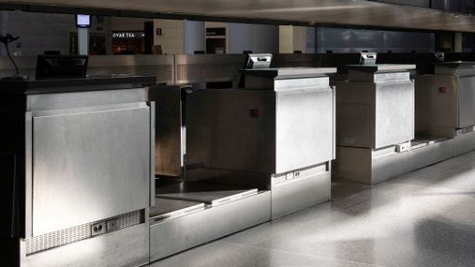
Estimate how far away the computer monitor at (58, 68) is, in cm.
440.2
